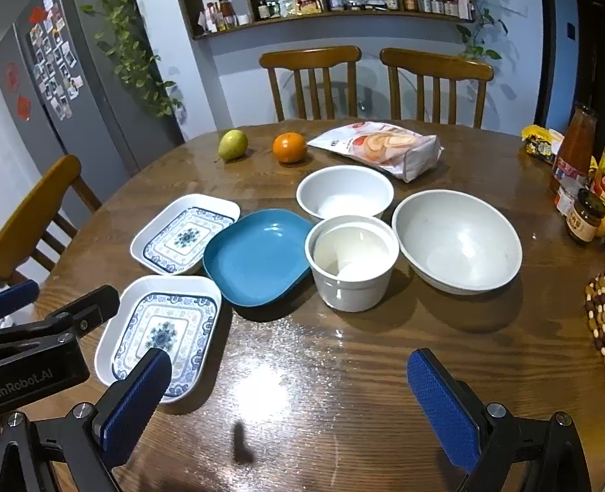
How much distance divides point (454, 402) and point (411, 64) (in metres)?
1.117

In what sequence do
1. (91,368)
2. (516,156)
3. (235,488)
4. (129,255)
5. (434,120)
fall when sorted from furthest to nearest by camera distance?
(434,120) > (516,156) > (129,255) > (91,368) > (235,488)

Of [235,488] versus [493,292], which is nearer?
[235,488]

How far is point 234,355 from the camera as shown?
0.252m

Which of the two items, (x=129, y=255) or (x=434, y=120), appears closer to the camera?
(x=129, y=255)

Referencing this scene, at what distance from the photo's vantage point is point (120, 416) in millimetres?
61

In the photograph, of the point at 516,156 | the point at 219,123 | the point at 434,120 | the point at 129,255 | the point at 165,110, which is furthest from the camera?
the point at 219,123

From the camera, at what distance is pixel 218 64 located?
125.8 centimetres

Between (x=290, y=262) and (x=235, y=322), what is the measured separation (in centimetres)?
9.2

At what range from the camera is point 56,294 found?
1.152ft

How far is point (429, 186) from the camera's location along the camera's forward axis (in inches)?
15.76

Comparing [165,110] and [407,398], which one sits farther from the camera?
[165,110]

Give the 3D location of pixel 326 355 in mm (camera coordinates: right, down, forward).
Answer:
(22, 99, 241)

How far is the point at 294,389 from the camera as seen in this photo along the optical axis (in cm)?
22.1

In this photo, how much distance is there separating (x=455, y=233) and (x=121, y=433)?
34.4cm

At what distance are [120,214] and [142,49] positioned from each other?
1.157 metres

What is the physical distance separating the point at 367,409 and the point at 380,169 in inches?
13.53

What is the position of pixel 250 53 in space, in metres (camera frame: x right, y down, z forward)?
(-0.252, -1.003, 1.198)

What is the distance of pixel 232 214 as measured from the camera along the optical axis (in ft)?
1.302

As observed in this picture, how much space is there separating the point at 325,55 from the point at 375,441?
1.255m

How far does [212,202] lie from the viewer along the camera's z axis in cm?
41.6

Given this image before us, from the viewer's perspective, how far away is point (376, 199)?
35.2 cm

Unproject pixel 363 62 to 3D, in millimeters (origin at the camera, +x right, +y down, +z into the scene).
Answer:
(304, -902, 1155)
